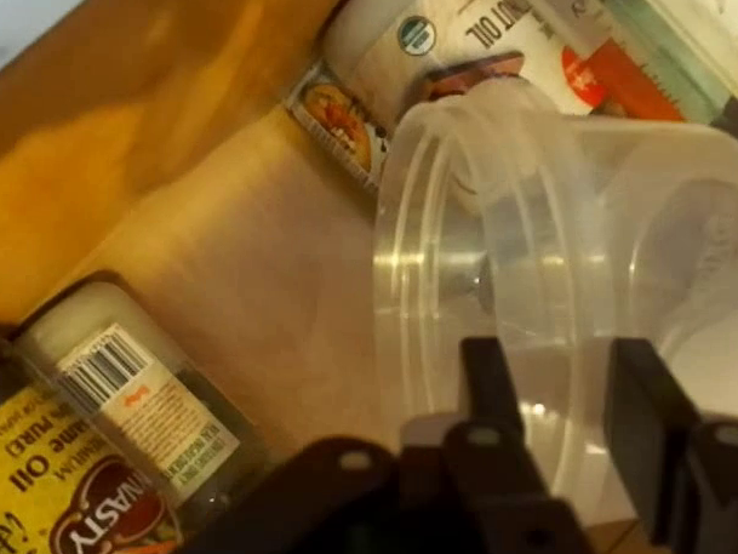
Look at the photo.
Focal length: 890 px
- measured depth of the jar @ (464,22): 33 cm
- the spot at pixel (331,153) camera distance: 46 cm
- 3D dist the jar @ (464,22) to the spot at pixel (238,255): 18 cm
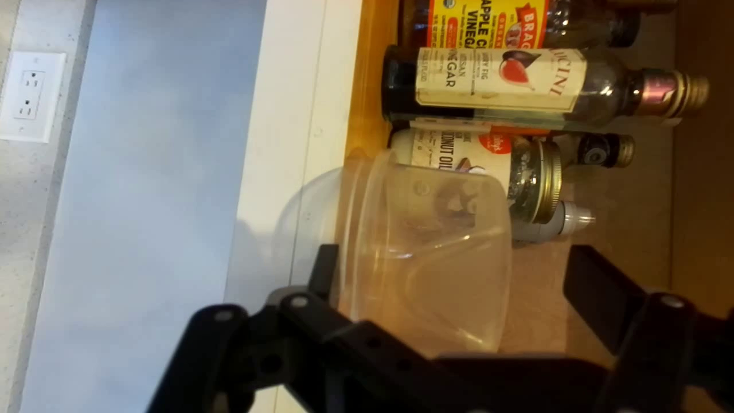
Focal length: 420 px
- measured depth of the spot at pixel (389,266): 18 cm
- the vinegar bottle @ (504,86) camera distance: 28 cm
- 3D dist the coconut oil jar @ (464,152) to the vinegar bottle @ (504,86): 7 cm
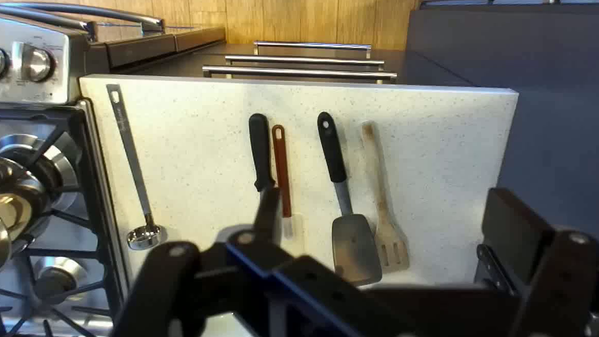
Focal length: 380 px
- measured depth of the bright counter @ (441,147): 61 cm
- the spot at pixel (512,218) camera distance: 14 cm
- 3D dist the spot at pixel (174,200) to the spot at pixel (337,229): 30 cm
